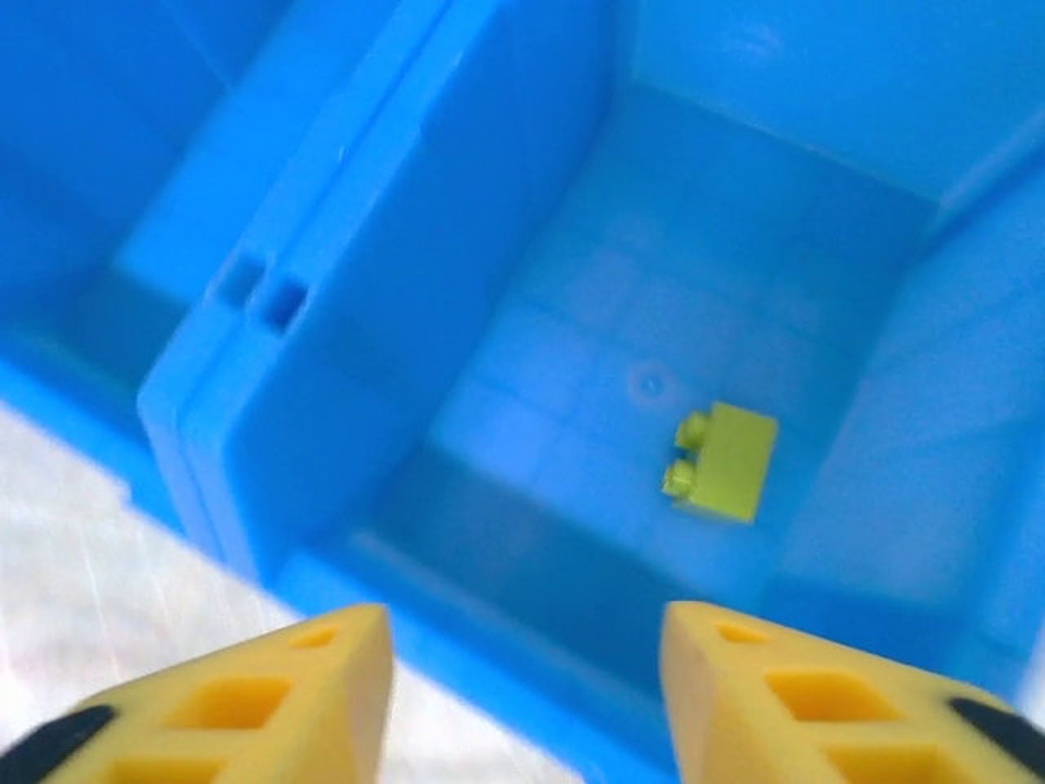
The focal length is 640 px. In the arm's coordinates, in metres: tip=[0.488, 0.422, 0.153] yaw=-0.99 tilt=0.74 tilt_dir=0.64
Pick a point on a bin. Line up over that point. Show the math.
Bin: pixel (555, 376)
Spot straight below the gripper: (544, 602)
Offset right in the image ≈ 0.006 m
Offset up in the image ≈ 0.077 m
Image right, in the arm's axes = (cos(yaw), sin(yaw)) = (cos(-0.99), sin(-0.99)) = (0.549, -0.836)
Image up, in the arm's axes = (-sin(yaw), cos(yaw)) = (0.836, 0.549)
Move = offset right × image right + offset up × image up = 0.006 × (0.549, -0.836) + 0.077 × (0.836, 0.549) = (0.068, 0.037) m
Target = tip + move = (0.488, 0.422) + (0.068, 0.037) = (0.556, 0.459) m
Length of the move = √(0.068² + 0.037²) = 0.077 m
Already lined up (within 0.02 m)? 0.077 ≥ 0.02, so no
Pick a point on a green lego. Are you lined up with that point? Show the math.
Green lego: pixel (724, 463)
Spot straight below the gripper: (544, 602)
Offset right in the image ≈ 0.055 m
Offset up in the image ≈ 0.040 m
Image right, in the arm's axes = (cos(yaw), sin(yaw)) = (cos(-0.99), sin(-0.99)) = (0.549, -0.836)
Image up, in the arm's axes = (-sin(yaw), cos(yaw)) = (0.836, 0.549)
Move = offset right × image right + offset up × image up = 0.055 × (0.549, -0.836) + 0.040 × (0.836, 0.549) = (0.064, -0.024) m
Target = tip + move = (0.488, 0.422) + (0.064, -0.024) = (0.552, 0.398) m
Length of the move = √(0.064² + (-0.024)²) = 0.068 m
Lined up (within 0.02 m)? 0.068 ≥ 0.02, so no
